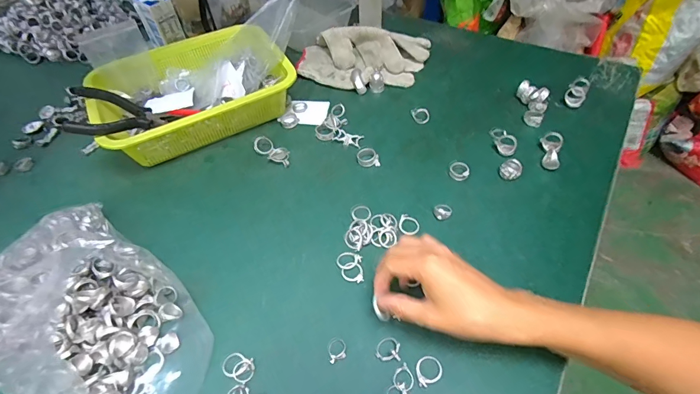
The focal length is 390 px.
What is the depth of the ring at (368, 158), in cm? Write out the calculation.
Opposite edges: (356, 157), (379, 157)
True size ≈ 3.1 cm
Apparent size = 379 - 356 = 23 px
Distance from the camera = focal length · true size / apparent size = 390 · 3.1 / 23 = 52.6 cm
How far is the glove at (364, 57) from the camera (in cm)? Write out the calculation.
Opposite edges: (300, 57), (429, 57)
True size ≈ 21.7 cm
Apparent size = 429 - 300 = 129 px
Distance from the camera = focal length · true size / apparent size = 390 · 21.7 / 129 = 65.6 cm
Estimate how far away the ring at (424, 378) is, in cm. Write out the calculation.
Opposite edges: (427, 355), (427, 387)
True size ≈ 2.9 cm
Apparent size = 387 - 355 = 32 px
Distance from the camera = focal length · true size / apparent size = 390 · 2.9 / 32 = 35.3 cm
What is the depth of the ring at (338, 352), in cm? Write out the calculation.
Opposite edges: (334, 338), (334, 364)
True size ≈ 2.4 cm
Apparent size = 364 - 338 = 26 px
Distance from the camera = focal length · true size / apparent size = 390 · 2.4 / 26 = 36.0 cm
